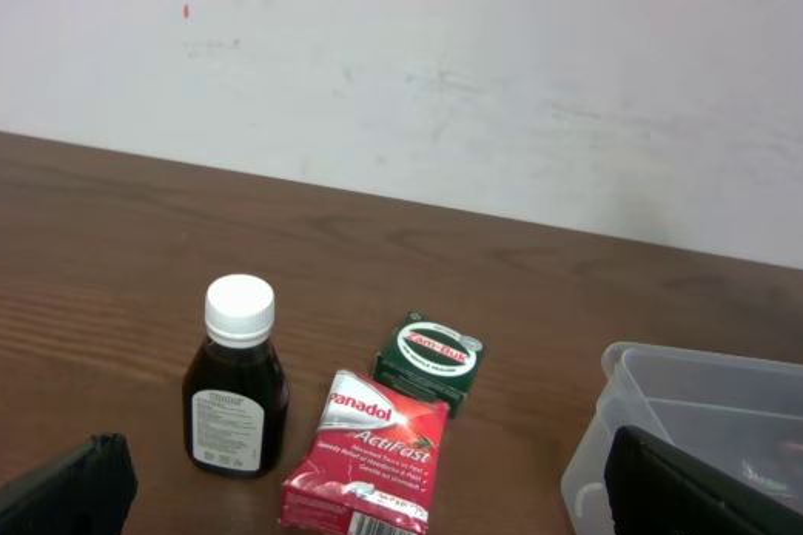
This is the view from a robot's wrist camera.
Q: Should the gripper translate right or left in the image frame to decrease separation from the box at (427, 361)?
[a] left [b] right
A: b
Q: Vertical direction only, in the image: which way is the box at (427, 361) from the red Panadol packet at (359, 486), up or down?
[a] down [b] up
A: b
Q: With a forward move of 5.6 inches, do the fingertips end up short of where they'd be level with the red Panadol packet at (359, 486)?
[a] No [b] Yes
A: a
